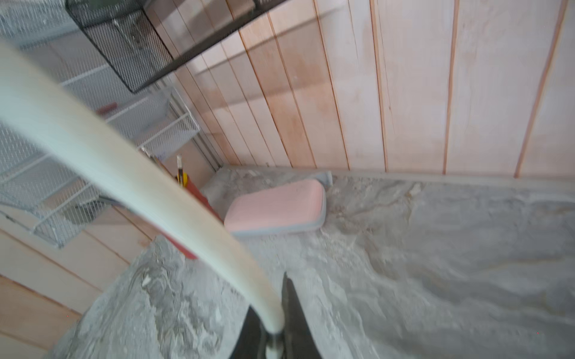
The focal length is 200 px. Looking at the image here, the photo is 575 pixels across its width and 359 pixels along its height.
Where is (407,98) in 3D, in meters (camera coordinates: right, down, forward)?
(0.176, -0.098, 0.269)

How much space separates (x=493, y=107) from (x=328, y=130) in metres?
0.20

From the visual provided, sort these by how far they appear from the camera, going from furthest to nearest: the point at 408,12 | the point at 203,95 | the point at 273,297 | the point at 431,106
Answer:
the point at 203,95
the point at 431,106
the point at 408,12
the point at 273,297

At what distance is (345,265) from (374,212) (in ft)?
0.28

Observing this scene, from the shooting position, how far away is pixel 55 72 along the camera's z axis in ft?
1.22

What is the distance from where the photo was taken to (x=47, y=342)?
40.0 centimetres

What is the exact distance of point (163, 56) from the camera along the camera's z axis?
415 mm

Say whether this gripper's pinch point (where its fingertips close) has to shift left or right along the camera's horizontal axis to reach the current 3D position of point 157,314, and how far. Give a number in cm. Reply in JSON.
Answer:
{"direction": "left", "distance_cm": 18.6}

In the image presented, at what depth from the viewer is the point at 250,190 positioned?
1.483 feet

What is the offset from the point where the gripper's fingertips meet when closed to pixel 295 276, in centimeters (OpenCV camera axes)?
(2.5, 7.1, 16.7)

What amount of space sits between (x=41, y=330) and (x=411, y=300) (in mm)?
650

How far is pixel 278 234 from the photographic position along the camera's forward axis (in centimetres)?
32.4

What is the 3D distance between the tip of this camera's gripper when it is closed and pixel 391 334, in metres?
0.16

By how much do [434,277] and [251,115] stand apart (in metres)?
0.39

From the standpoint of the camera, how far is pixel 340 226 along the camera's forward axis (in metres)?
0.29

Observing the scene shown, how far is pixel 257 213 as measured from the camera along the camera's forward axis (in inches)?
12.93

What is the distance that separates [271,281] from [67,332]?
411mm

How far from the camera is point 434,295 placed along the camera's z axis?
0.624ft

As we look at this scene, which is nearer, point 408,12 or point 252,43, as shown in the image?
point 408,12

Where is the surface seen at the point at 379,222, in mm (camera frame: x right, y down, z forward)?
(138, 56, 267)

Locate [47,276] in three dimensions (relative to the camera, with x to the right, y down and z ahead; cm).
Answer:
(-45.4, 18.5, 39.7)

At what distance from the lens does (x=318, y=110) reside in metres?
0.35

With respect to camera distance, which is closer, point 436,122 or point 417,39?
point 417,39

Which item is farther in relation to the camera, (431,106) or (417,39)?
(431,106)

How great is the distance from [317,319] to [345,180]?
204 millimetres

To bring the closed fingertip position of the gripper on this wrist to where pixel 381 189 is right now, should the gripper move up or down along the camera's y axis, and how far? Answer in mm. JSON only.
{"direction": "up", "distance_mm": 34}

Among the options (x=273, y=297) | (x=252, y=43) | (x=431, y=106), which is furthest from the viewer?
(x=252, y=43)
